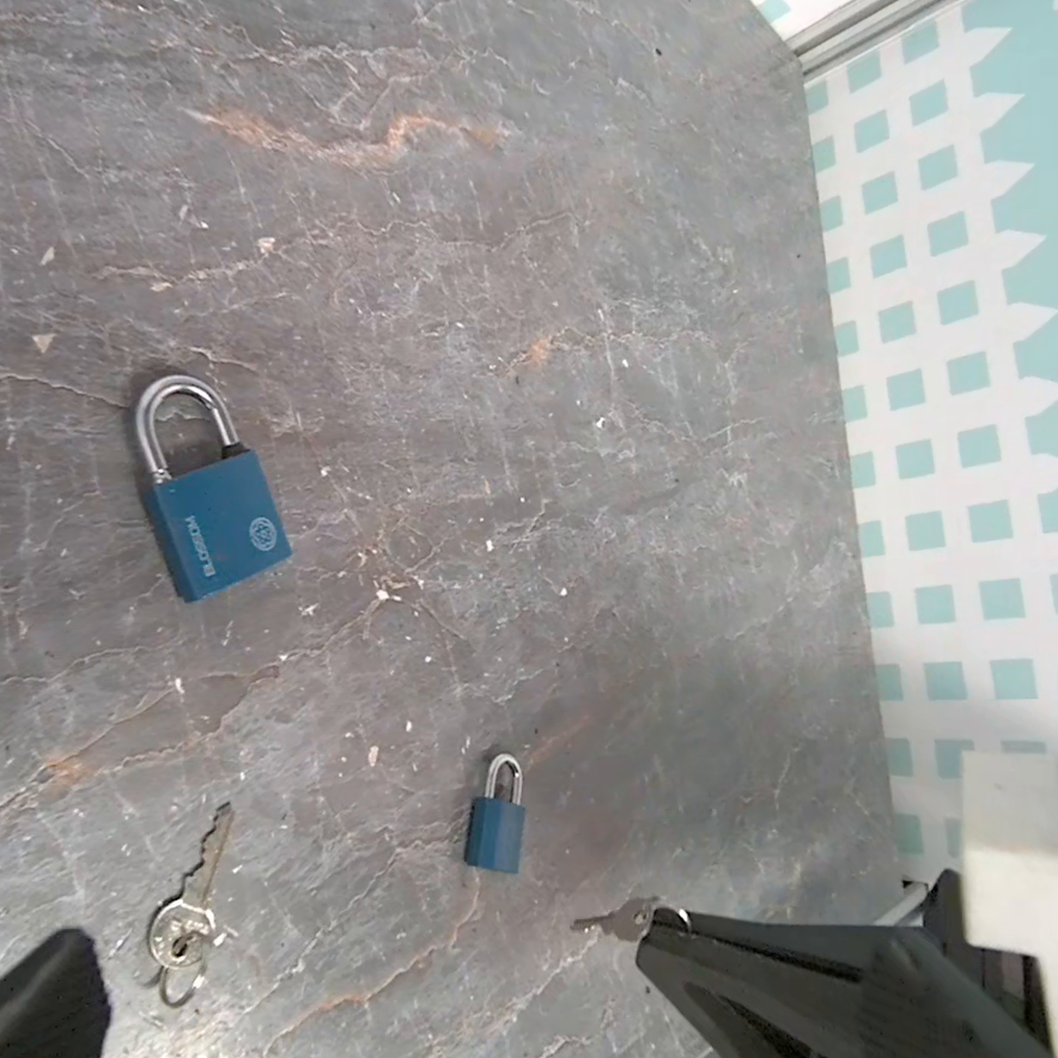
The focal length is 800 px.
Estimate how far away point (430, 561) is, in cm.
32.5
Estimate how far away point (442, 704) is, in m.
0.319
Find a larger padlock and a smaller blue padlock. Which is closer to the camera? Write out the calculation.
Larger padlock: pixel (213, 508), depth ≈ 24.4 cm
Smaller blue padlock: pixel (500, 818), depth ≈ 31.8 cm
Depths: 24.4 < 31.8
Closer to the camera: larger padlock
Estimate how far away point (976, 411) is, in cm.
68.2
